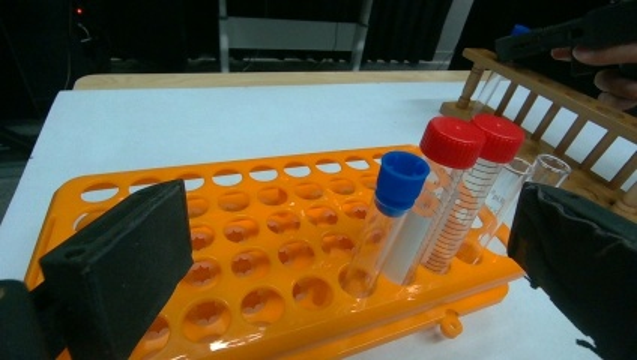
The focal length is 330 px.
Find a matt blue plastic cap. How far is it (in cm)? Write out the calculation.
Pixel: (403, 173)
Edge pixels: (394, 215), (408, 154)
Apparent size = √((408 - 394)² + (215 - 154)²) = 63 px
Actual size ≈ 2.2 cm
Distance from the camera = focal length · actual size / apparent size = 330 · 2.2 / 63 = 11.5 cm
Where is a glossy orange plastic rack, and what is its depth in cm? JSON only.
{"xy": [259, 305], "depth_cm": 14.3}
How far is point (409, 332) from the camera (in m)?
0.170
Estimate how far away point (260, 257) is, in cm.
15.8
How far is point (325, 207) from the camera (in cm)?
19.1
